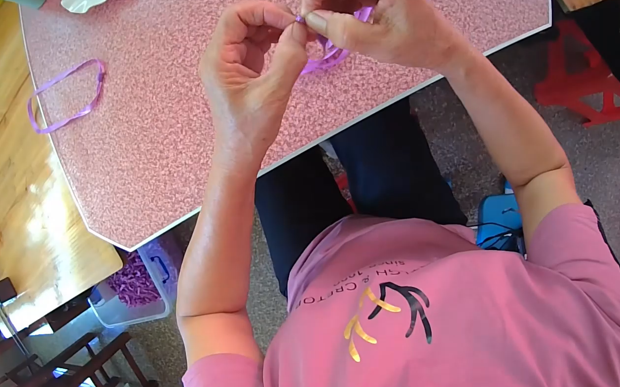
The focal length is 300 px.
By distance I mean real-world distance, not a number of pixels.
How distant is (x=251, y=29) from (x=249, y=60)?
0.087 ft

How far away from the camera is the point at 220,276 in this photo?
11.57 inches

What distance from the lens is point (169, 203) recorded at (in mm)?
374

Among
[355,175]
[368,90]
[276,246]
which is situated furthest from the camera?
[276,246]

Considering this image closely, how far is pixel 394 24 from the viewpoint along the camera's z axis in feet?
0.58

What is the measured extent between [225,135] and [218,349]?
0.21 meters

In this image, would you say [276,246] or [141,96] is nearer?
[141,96]

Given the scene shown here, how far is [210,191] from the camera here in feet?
0.83

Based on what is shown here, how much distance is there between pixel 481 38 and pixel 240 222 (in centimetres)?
36.3

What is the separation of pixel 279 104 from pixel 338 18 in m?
0.07

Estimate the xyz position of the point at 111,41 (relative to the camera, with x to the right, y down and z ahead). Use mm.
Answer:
(-288, -234, 341)

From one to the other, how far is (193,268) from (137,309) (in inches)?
44.02

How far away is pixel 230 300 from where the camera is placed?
31.0 centimetres

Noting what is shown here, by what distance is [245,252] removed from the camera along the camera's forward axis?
31.0 cm

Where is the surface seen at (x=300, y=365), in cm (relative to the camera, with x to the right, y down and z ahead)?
(-0.4, 13.9, 21.8)

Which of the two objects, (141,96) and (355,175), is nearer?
(141,96)

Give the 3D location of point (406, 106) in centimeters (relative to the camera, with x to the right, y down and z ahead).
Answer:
(14.6, -12.8, 42.1)

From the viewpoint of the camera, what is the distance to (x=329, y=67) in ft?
1.08

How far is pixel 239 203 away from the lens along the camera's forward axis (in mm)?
265

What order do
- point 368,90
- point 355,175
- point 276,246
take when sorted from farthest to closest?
point 276,246
point 355,175
point 368,90

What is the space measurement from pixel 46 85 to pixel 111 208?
0.28 meters

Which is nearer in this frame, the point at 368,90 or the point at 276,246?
the point at 368,90

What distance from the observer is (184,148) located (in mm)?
360
